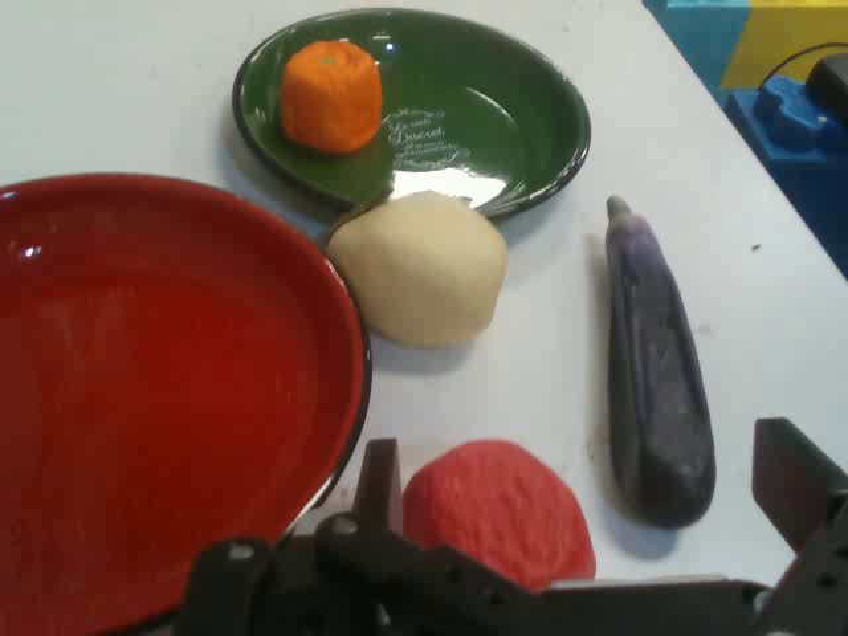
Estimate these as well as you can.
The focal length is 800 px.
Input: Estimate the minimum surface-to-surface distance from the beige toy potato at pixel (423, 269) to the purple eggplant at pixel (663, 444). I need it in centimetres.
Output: 6.0
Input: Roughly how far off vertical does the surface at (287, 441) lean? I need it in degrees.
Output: 73
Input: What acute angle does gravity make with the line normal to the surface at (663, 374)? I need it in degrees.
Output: 3
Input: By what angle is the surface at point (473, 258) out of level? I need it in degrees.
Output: 22
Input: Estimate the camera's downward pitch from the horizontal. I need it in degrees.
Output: 48
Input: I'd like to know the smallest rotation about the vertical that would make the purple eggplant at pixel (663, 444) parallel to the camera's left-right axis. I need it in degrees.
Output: 84
